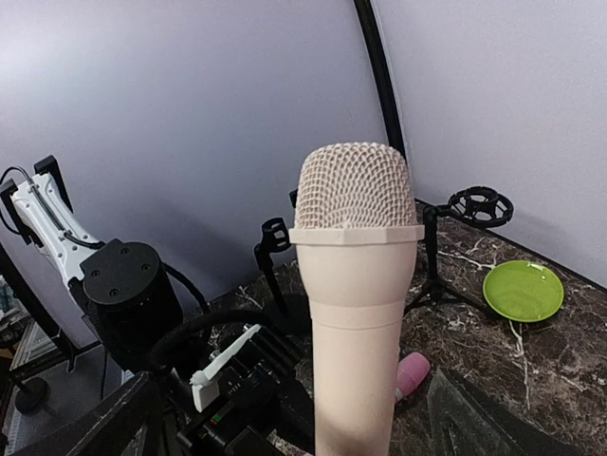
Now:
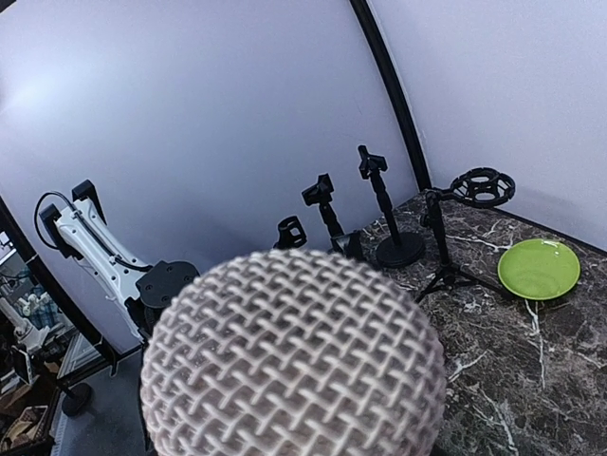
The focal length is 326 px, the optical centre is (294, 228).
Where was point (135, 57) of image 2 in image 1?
[123, 29]
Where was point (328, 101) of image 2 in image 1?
[319, 99]
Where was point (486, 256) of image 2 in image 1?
[469, 274]
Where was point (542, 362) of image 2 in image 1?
[527, 383]
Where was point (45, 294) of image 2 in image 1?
[1, 277]
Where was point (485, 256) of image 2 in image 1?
[468, 274]
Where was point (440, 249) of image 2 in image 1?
[429, 264]
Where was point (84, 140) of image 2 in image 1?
[58, 113]
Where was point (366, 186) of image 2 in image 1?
hidden
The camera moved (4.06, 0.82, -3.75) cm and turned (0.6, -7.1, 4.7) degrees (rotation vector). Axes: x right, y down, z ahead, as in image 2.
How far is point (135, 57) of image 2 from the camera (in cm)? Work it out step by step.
In image 1: (123, 29)
Lens distortion: too large to triangulate
Depth: about 57.8 cm
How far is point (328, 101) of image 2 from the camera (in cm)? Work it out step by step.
In image 1: (319, 99)
Lens distortion: too large to triangulate
Depth: about 75.2 cm
